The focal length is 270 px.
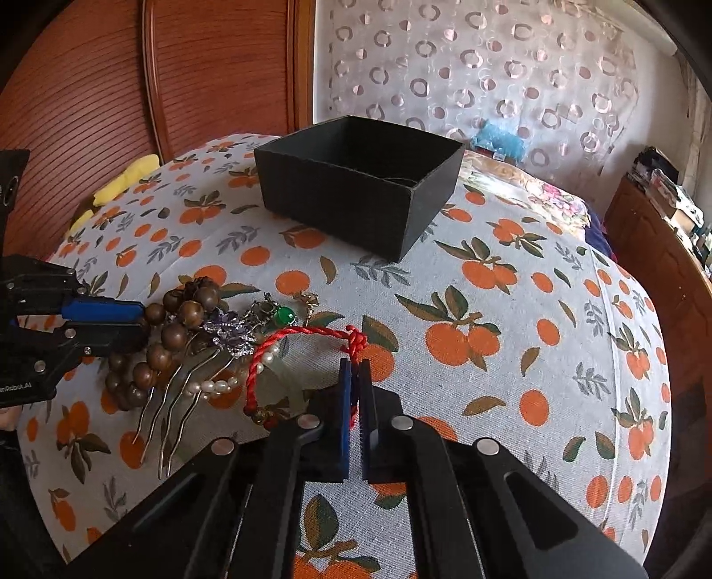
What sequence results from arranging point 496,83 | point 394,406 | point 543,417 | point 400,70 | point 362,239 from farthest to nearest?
1. point 400,70
2. point 496,83
3. point 362,239
4. point 543,417
5. point 394,406

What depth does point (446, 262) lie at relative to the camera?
0.593 ft

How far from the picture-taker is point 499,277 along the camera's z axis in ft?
0.57

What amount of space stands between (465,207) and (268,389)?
0.731 ft

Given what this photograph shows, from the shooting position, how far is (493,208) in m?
0.23

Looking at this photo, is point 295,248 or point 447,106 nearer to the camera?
point 295,248

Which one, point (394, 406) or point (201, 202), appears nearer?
point (394, 406)

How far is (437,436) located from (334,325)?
0.290 feet

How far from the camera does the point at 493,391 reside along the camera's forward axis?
0.12 m

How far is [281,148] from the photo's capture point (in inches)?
7.55

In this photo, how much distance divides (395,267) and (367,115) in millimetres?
2148

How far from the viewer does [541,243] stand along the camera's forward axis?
0.21 meters

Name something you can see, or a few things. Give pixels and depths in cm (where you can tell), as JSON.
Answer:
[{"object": "red cord bracelet", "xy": [307, 331]}, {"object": "green bead charm", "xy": [285, 316], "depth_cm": 13.8}, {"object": "wooden bead bracelet", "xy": [174, 334]}, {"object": "yellow cloth", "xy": [125, 178]}, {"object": "pearl strand", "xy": [214, 385]}, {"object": "open black box", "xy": [352, 205], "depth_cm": 16.1}]

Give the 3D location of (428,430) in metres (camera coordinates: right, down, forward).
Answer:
(0.021, 0.038, 0.071)

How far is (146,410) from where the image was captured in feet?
0.35

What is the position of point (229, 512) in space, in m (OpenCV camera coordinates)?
(-0.032, 0.054, 0.049)

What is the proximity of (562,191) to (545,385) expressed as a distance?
53.39 inches

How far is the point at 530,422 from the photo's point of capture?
4.35 inches
